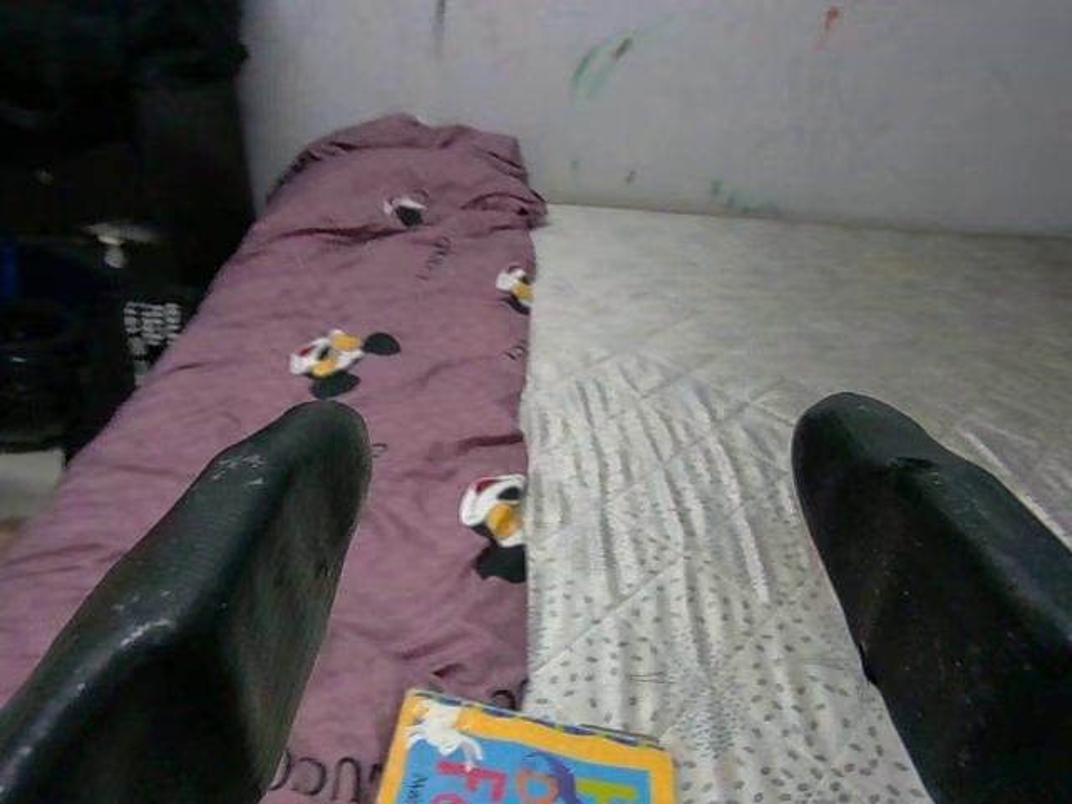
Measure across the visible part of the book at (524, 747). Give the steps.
Real size ≈ 17.4 cm
Opposite edges: (391, 747), (662, 747)
Apparent size = 662 - 391 = 271 px
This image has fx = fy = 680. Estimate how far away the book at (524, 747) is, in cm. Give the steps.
Depth = focal length · real size / apparent size = 680 · 17.4 / 271 = 43.7 cm
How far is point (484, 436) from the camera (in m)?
0.688
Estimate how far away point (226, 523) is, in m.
0.065
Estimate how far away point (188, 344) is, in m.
0.807
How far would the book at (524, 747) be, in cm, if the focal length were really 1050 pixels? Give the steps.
Depth = focal length · real size / apparent size = 1050 · 17.4 / 271 = 67.4 cm
